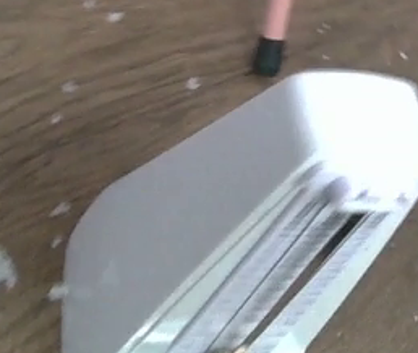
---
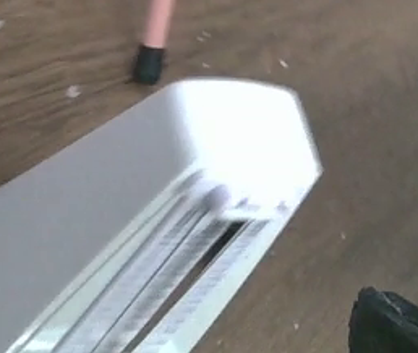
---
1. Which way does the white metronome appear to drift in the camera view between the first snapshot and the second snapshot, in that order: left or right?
left
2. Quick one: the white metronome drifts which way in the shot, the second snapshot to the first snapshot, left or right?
right
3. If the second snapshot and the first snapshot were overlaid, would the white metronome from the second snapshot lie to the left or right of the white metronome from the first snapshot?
left
